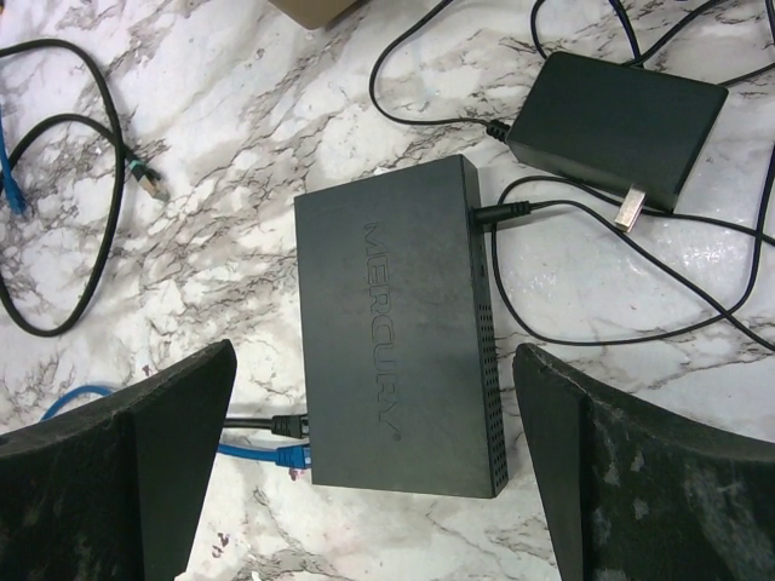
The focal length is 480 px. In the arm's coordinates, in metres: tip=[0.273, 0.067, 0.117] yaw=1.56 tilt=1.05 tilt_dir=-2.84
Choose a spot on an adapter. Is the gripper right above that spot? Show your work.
Adapter: at (612, 121)
Going straight down, the gripper lands at: (460, 351)
Error right in the picture ≈ 0.069 m
Error up in the picture ≈ 0.091 m
Picture right, in the arm's axes = (cos(yaw), sin(yaw)) = (cos(1.56), sin(1.56)) = (0.011, 1.000)
Picture up, in the arm's axes = (-sin(yaw), cos(yaw)) = (-1.000, 0.011)
Move = error right × picture right + error up × picture up = 0.069 × (0.011, 1.000) + 0.091 × (-1.000, 0.011) = (-0.090, 0.070) m
Target = tip + move = (0.273, 0.067) + (-0.090, 0.070) = (0.183, 0.137) m
Length of the move = √((-0.090)² + 0.070²) = 0.114 m
Lined up (within 0.02 m)? 0.114 ≥ 0.02, so no
